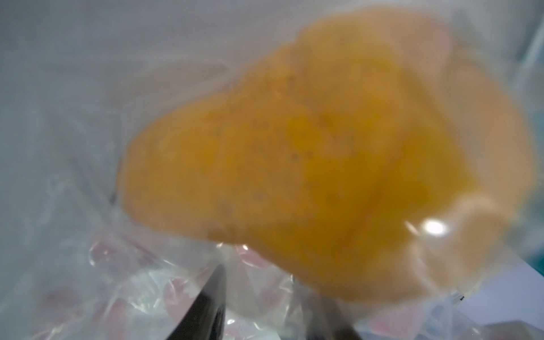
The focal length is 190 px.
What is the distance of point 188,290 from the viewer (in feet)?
0.326

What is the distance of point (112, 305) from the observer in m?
0.086

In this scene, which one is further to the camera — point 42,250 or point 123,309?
point 123,309

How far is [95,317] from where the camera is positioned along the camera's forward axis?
0.086 m

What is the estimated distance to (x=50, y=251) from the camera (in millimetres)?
68

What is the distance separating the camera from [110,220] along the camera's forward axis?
72 millimetres

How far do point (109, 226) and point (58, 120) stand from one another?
39 mm

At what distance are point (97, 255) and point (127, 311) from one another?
35 mm

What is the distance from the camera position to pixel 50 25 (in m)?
0.047

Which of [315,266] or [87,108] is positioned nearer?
[87,108]

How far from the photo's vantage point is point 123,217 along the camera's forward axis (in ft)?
0.243

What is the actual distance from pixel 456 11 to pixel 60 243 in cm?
19.4

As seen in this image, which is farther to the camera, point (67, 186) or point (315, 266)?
point (315, 266)

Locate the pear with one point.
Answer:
(308, 162)

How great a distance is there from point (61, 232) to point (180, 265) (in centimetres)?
4.5

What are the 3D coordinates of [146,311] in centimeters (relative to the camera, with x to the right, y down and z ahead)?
(-6.1, 6.7, 9.4)

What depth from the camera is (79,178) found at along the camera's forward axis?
6.2 cm

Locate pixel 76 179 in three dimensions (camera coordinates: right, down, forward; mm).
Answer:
(-62, 4, 62)
